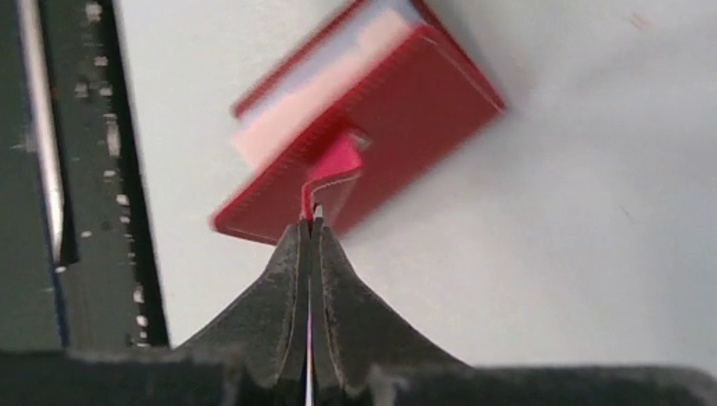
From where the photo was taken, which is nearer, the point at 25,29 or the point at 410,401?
the point at 410,401

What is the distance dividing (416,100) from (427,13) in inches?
2.49

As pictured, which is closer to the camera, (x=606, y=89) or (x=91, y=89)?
(x=606, y=89)

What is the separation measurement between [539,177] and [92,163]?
24.1 centimetres

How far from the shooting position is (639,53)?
0.233 m

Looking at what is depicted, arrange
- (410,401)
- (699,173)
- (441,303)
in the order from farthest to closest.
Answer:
(441,303) → (699,173) → (410,401)

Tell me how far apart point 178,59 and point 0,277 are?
0.592 feet

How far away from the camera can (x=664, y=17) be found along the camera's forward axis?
23.0 centimetres

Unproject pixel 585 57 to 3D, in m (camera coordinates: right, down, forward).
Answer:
(0.089, -0.058, 0.240)

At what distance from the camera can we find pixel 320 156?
21.2 cm

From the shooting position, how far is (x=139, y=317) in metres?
0.322

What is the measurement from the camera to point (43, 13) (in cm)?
34.4

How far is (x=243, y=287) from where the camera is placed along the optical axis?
300 millimetres

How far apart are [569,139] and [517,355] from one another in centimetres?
9.0

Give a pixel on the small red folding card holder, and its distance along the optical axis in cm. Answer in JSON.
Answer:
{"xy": [418, 107], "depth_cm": 21.9}

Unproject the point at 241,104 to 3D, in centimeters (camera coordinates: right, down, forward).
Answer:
(-5.9, -4.9, 29.6)

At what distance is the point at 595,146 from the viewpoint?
0.788ft

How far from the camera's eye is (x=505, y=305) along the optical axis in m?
0.254
